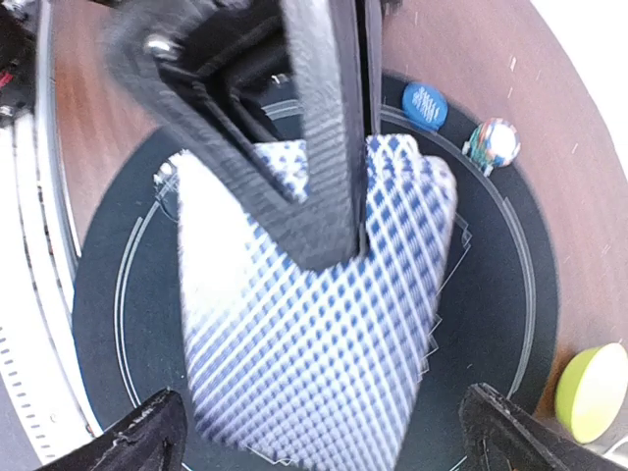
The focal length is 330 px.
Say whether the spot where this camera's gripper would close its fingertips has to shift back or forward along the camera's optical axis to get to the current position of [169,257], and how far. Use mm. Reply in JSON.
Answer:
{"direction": "forward", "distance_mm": 157}

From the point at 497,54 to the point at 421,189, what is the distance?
16.07 inches

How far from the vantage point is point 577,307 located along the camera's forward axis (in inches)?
12.22

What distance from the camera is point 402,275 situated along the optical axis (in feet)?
0.24

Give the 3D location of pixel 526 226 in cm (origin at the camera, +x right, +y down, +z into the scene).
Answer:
(22.1, -0.7, 30.8)

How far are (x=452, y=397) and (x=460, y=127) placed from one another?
0.876ft

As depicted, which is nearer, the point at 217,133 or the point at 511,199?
the point at 217,133

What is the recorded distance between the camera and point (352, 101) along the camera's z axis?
0.07 metres

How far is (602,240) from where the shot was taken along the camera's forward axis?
1.092ft

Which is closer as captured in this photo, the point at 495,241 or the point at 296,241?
the point at 296,241

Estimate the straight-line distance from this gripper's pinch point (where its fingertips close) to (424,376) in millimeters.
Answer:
211

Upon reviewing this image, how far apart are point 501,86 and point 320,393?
401mm

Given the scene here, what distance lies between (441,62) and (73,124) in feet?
1.28

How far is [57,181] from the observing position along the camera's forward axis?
241 millimetres

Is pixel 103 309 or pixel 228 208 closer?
pixel 228 208

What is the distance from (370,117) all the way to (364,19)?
28mm

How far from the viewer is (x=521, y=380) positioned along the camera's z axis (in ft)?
0.93

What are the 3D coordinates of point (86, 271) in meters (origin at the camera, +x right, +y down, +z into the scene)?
(-0.196, 0.033, 0.235)

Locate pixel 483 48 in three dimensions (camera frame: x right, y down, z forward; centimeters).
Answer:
(20.7, -23.1, 34.0)

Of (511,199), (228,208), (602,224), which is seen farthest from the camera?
(602,224)

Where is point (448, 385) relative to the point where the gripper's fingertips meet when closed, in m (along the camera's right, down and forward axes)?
(0.119, 0.086, 0.178)

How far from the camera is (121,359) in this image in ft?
0.75

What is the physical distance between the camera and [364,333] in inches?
3.02

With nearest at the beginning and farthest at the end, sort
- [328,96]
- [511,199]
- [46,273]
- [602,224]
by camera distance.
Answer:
[328,96]
[46,273]
[511,199]
[602,224]

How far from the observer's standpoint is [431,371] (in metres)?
0.27

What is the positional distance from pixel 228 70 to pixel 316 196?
0.156ft

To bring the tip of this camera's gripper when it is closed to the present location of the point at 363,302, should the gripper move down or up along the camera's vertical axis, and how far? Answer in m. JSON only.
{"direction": "up", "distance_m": 0.038}
